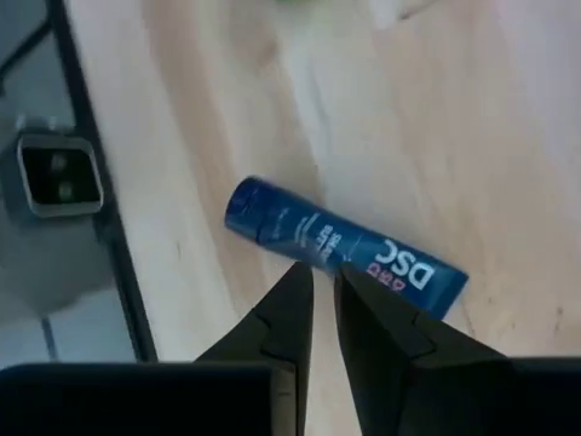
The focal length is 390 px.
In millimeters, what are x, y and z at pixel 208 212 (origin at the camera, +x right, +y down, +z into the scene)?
(-45, -3, 219)

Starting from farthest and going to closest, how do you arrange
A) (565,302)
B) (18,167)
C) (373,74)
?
(18,167) → (373,74) → (565,302)

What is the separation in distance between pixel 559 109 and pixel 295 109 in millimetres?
107

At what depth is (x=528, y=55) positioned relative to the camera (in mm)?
143

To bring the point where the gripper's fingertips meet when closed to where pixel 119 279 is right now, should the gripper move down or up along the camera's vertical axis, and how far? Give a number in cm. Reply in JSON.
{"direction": "down", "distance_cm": 2.2}

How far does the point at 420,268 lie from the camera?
0.520 ft

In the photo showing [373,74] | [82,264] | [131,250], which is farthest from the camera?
[82,264]

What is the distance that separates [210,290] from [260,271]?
3.7cm

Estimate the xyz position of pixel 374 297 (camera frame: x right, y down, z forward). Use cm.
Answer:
(1.8, 1.7, 8.4)

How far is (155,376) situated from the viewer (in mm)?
36

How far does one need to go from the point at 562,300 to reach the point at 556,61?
8.7 cm

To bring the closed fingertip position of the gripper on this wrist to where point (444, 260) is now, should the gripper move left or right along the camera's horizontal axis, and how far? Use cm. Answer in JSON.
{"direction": "right", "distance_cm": 5.2}

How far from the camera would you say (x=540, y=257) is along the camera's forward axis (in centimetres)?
14.6

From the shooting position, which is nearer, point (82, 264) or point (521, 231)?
point (521, 231)

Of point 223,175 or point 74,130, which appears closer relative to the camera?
point 223,175

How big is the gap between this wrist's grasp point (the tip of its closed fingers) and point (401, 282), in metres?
0.061

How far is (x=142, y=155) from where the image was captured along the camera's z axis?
24.1 centimetres

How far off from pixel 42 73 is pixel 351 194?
0.827 feet

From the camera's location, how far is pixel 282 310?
7.7 cm

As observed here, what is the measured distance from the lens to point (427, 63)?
16.0cm

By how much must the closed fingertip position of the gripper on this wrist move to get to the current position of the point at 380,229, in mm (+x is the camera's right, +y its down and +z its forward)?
(29, -13, 65)

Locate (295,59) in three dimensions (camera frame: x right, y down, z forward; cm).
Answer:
(0.3, -7.5, 18.8)

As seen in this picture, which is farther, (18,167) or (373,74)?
(18,167)

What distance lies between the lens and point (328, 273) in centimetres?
16.6

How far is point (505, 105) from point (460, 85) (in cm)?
1.9

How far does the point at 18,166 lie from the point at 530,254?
250mm

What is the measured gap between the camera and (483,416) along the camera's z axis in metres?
0.043
